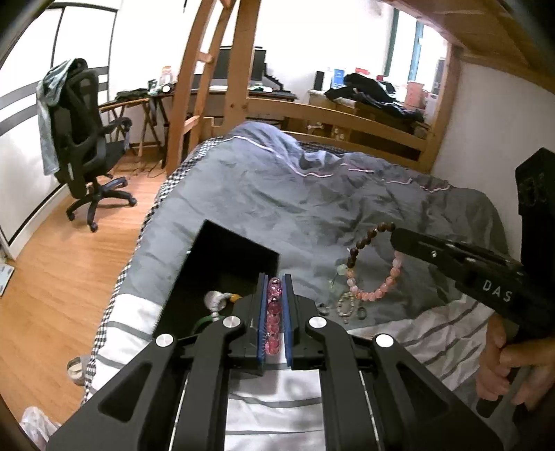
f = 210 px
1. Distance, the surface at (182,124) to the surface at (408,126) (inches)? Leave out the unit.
44.2
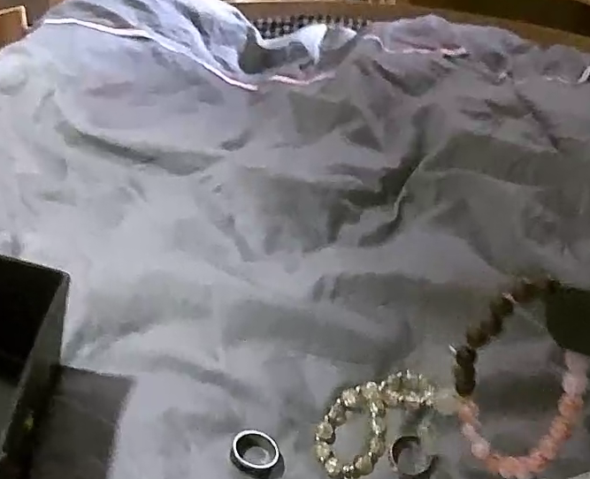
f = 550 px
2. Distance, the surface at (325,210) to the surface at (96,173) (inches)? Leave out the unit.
6.4
